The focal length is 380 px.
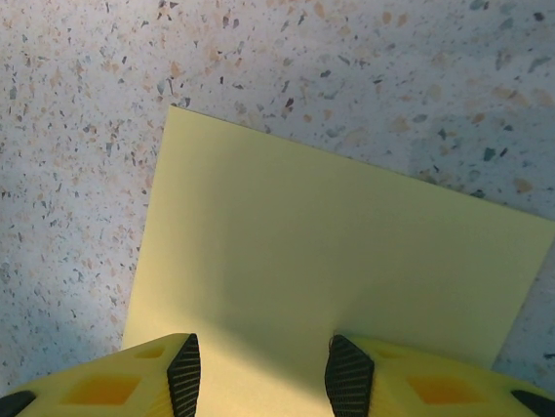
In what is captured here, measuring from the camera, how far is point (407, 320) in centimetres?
8.4

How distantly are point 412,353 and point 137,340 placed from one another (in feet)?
0.282

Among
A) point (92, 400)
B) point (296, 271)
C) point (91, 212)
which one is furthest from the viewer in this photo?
point (91, 212)

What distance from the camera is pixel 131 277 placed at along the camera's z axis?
0.393 ft

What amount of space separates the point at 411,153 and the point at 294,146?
27mm

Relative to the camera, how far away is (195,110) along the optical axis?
0.103m

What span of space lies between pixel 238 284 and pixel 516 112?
7.4cm

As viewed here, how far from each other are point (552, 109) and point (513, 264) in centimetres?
2.9

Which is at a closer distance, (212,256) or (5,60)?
(212,256)

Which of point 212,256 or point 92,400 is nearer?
point 92,400

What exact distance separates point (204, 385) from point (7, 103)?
126mm

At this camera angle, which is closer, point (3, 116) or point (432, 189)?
point (432, 189)

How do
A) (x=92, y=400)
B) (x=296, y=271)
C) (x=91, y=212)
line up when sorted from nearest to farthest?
1. (x=92, y=400)
2. (x=296, y=271)
3. (x=91, y=212)

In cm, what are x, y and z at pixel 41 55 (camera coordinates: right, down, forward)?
(-8.2, -5.3, 12.9)

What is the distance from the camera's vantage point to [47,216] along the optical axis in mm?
135

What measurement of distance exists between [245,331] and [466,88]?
7.8 centimetres

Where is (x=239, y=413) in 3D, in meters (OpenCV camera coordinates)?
(-0.011, 0.058, 0.106)

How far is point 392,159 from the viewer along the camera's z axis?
83 mm

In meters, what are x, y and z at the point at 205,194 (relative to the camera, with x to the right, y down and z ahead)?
(-0.020, -0.004, 0.105)

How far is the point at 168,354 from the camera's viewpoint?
7.6 centimetres

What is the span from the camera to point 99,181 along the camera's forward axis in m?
0.122

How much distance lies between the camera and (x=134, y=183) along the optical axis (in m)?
0.115

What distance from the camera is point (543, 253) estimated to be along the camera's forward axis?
0.073 meters
